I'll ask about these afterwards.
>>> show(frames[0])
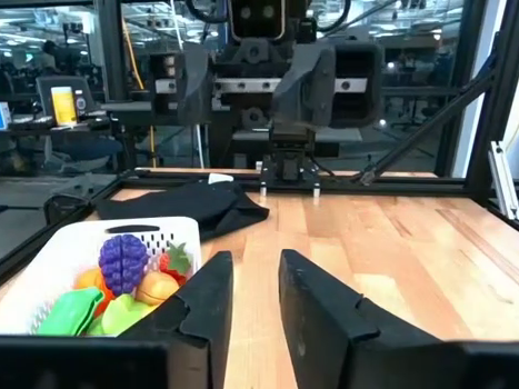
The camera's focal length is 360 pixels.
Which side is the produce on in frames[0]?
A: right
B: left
B
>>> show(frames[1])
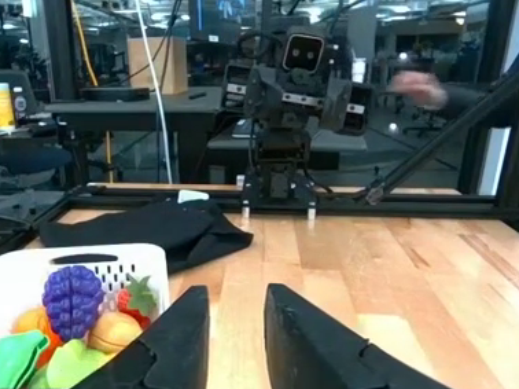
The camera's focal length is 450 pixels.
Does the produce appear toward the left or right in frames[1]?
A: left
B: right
A
